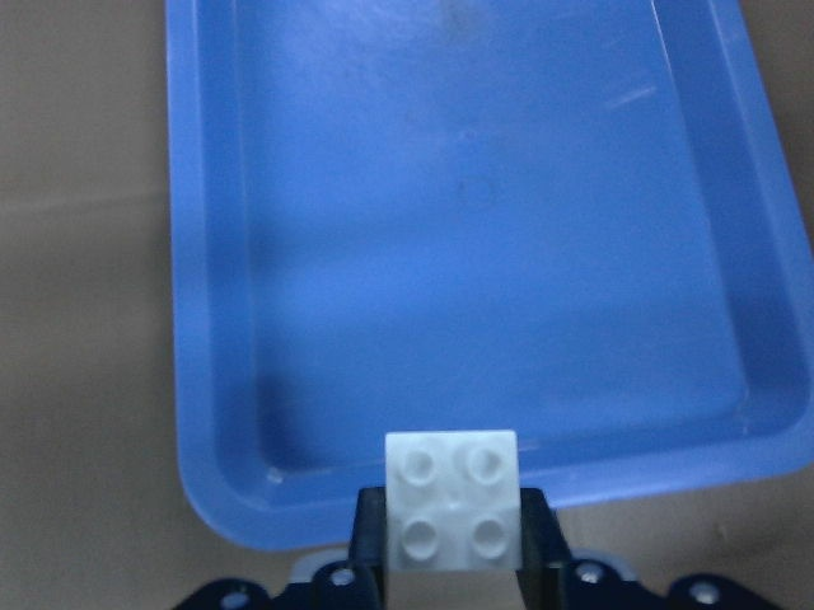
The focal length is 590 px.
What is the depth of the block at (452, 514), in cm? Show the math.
Real size: about 3.2 cm
Opposite edges: (451, 432), (454, 570)
Size in the image = sqrt((454 - 451)^2 + (570 - 432)^2) = 138 px
Depth = focal length * real size / size in the image = 590 * 3.2 / 138 = 13.7 cm
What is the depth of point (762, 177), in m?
0.21
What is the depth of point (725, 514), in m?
0.21
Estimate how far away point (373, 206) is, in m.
0.24
